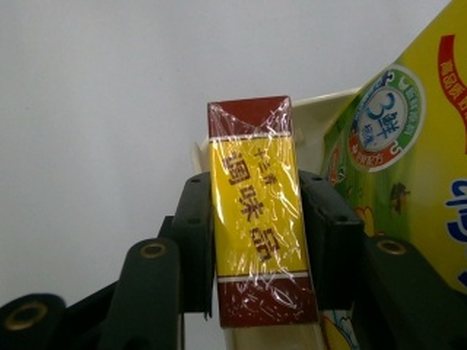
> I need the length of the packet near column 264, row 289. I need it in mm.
63
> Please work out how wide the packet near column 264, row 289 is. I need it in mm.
24
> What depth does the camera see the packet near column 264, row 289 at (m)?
0.082
